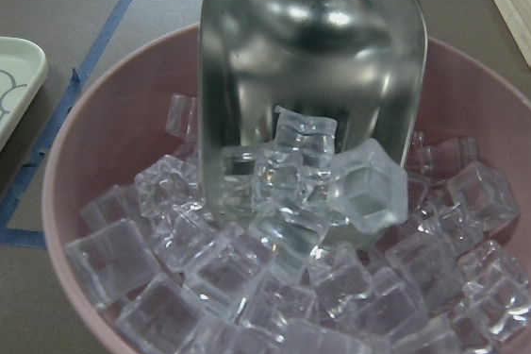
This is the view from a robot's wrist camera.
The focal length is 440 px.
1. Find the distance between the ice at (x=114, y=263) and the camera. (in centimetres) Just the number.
15
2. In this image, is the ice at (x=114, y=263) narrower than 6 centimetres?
Yes
